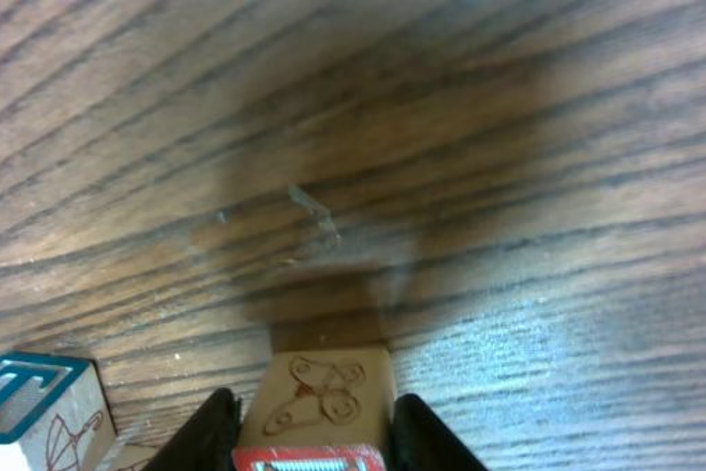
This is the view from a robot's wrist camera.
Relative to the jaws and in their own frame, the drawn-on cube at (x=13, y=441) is 0.071 m left, 0.010 m down and 0.002 m forward.
